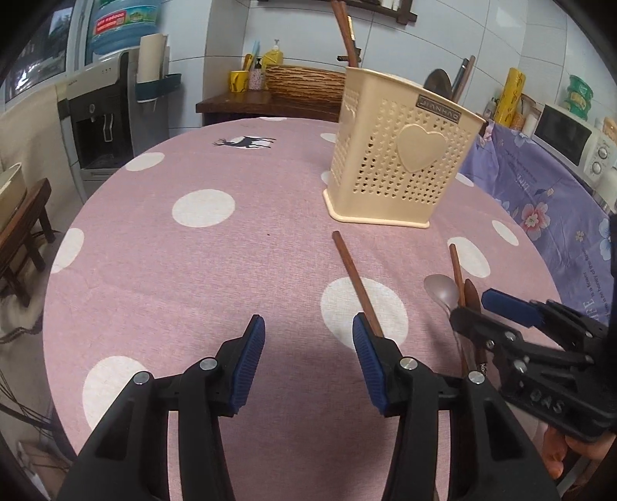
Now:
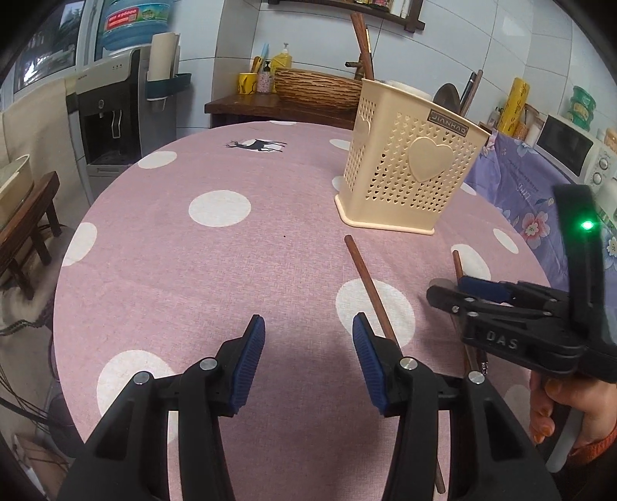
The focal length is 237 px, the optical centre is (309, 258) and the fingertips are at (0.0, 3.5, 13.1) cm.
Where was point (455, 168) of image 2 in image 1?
[449, 157]
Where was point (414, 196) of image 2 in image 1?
[405, 187]
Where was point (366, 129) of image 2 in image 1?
[351, 118]
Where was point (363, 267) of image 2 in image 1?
[351, 264]
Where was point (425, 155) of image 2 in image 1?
[416, 144]
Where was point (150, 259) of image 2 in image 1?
[133, 263]
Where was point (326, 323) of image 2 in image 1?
[309, 326]
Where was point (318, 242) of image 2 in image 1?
[304, 240]
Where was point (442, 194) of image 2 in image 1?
[436, 185]
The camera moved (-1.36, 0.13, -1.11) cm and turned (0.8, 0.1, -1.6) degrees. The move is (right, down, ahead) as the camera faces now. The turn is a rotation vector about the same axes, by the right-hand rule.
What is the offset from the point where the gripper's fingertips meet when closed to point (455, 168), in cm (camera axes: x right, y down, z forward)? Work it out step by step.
Match in image 1: (449, 157)
Lens distortion: too large to triangulate
Depth by eye ≈ 21.0 cm
Right of the camera ≈ 16.1 cm
Down from the camera ≈ -10.0 cm
Offset = (right, down, depth) - fingertips = (16.1, -10.0, 21.0) - (0.0, 3.5, 13.1) = (16.1, -13.5, 7.9) cm
Between the fingers? no
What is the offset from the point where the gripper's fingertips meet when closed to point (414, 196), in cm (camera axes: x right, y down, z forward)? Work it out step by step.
Match in image 1: (405, 187)
Lens distortion: small
Corrected for the turn = (405, 187) rotated by (-0.8, -0.1, 1.6) degrees = (406, 193)
Shift in x = 406 - 414 = -8 px, too small to triangulate
Depth by eye ≈ 23.9 cm
Right of the camera ≈ 11.7 cm
Down from the camera ≈ -7.0 cm
Offset = (right, down, depth) - fingertips = (11.7, -7.0, 23.9) - (0.0, 3.5, 13.1) = (11.7, -10.5, 10.8) cm
Between the fingers? no
